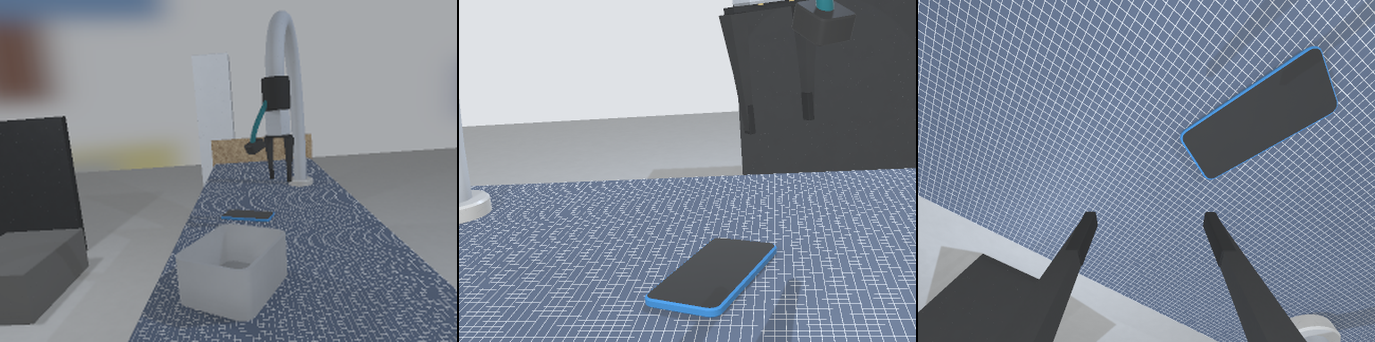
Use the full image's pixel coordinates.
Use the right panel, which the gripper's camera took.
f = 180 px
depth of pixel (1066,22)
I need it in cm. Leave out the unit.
16.3
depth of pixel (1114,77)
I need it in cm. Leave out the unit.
17.9
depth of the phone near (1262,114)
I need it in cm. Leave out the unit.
17.7
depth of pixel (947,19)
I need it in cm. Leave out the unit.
16.7
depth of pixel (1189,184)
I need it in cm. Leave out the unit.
22.1
